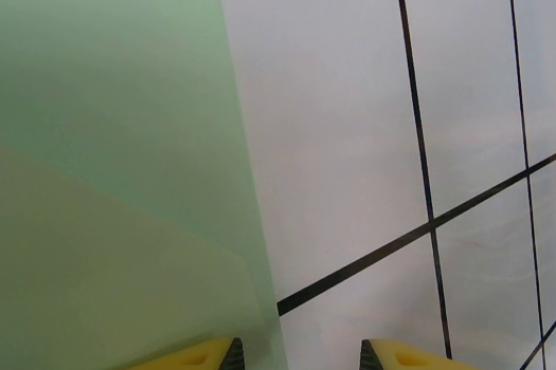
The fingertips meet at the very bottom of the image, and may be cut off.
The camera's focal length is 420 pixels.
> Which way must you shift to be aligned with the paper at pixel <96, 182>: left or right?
left
